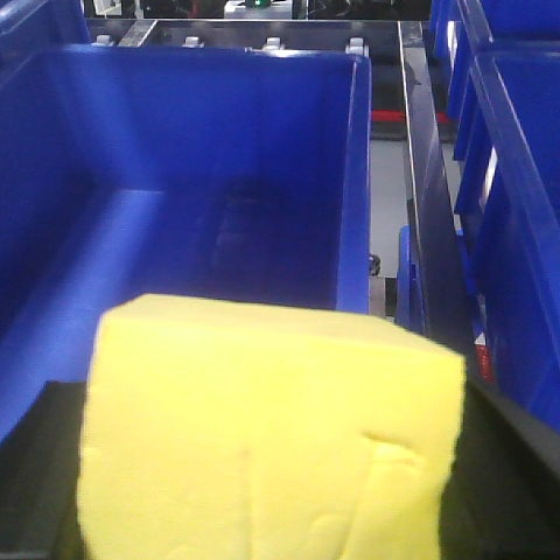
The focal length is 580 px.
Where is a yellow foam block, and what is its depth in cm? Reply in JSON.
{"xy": [273, 432], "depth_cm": 7.7}
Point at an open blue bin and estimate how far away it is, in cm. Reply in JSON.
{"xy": [226, 176], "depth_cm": 65.7}
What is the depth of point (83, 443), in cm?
7.9
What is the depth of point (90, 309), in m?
0.547
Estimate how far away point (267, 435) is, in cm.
7.7
